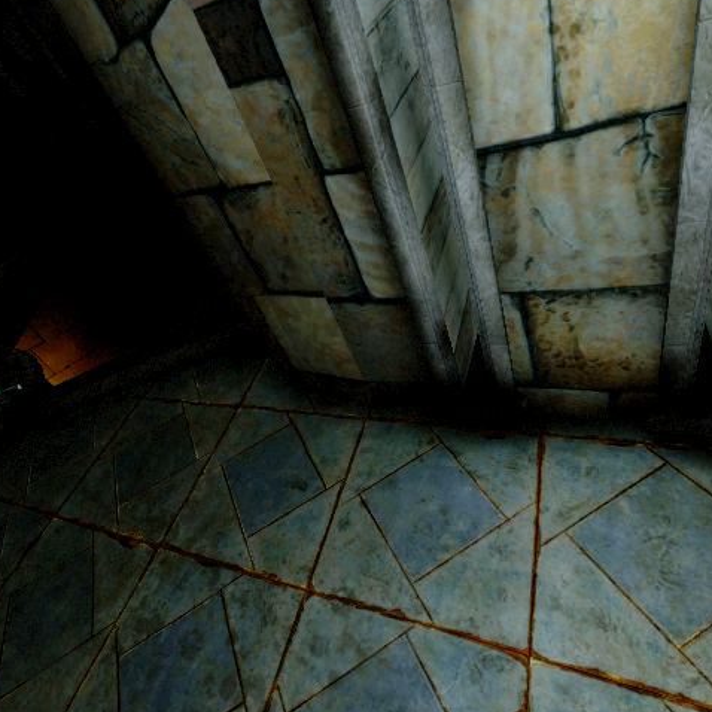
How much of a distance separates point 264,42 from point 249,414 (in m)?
2.23

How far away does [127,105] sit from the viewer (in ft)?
6.22

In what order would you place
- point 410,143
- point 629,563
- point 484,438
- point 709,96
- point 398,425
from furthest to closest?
point 398,425, point 484,438, point 629,563, point 410,143, point 709,96

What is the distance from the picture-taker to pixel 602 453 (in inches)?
89.4

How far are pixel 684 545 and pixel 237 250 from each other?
7.39 ft

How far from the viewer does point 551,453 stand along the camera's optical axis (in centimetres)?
234

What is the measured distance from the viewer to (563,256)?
1.75m

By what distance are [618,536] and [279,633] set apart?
1.47m

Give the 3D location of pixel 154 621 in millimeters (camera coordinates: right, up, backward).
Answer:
(-977, -1265, -2392)

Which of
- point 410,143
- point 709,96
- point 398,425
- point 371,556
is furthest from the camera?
point 398,425

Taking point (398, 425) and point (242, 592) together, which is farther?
point (398, 425)

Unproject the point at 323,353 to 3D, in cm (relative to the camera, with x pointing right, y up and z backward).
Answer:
(-19, 3, -270)

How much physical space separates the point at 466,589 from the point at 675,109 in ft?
6.08

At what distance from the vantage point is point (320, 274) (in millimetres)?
2194

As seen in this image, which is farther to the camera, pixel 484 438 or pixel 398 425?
pixel 398 425

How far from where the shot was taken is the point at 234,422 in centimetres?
314

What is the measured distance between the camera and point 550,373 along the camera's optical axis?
2.23 meters

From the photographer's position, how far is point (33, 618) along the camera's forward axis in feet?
8.57

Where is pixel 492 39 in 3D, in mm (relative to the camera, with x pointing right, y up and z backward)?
(385, 899, -1285)

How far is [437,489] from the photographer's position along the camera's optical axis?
94.5 inches

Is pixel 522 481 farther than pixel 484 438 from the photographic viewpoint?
No

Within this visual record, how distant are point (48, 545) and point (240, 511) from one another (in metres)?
1.29

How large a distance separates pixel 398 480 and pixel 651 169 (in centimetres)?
173
